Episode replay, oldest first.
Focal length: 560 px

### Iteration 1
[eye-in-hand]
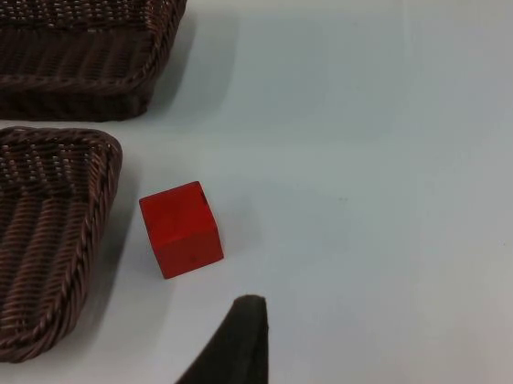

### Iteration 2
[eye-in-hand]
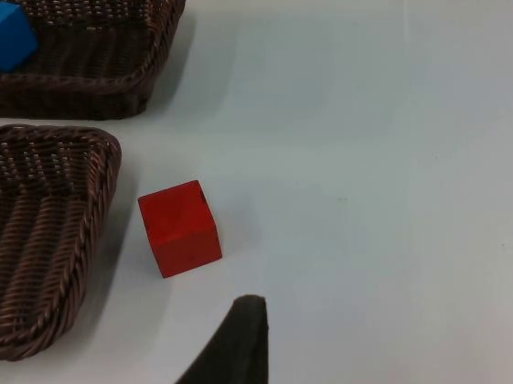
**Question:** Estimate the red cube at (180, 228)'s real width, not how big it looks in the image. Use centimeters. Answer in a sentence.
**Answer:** My estimate is 4.8 cm.

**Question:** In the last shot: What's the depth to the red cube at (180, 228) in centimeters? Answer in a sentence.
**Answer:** Its depth is about 41.0 cm.

